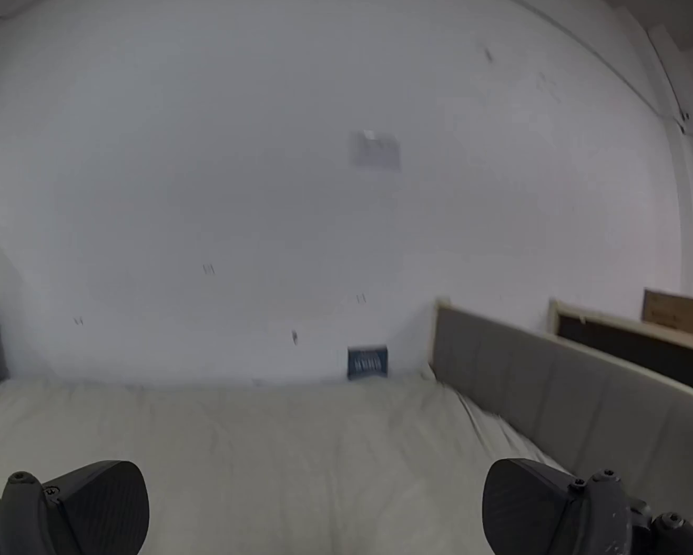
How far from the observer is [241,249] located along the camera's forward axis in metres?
1.101

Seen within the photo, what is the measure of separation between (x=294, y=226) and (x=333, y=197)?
196 mm

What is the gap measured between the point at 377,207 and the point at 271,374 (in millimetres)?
816

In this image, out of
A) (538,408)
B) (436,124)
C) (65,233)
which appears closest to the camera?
(538,408)

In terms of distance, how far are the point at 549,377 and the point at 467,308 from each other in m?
0.766

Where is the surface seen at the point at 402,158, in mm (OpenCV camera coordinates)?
(248, -520, 1239)

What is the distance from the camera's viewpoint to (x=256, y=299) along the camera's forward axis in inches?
44.17

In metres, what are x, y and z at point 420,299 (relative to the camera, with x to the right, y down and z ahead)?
(0.323, 0.089, 1.282)

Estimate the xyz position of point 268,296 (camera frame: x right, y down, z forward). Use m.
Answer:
(-0.301, 0.073, 1.133)

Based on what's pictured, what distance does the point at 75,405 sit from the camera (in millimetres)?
670

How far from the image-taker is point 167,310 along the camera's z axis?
3.398 ft

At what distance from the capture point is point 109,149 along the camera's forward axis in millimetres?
944

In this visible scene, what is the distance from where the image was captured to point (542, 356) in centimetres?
62.4

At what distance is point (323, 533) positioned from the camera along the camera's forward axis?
0.391 metres

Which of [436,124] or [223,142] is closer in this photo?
[223,142]

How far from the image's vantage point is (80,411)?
647mm

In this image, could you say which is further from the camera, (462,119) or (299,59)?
(462,119)

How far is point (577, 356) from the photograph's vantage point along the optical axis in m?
0.523

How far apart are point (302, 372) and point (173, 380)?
55.1 cm

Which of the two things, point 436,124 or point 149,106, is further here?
point 436,124

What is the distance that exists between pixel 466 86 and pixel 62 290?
217.5 cm

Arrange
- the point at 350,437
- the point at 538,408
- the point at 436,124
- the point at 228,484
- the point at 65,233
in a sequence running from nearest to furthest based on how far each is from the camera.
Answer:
the point at 228,484 → the point at 538,408 → the point at 350,437 → the point at 65,233 → the point at 436,124

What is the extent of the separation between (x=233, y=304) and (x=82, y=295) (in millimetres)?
701
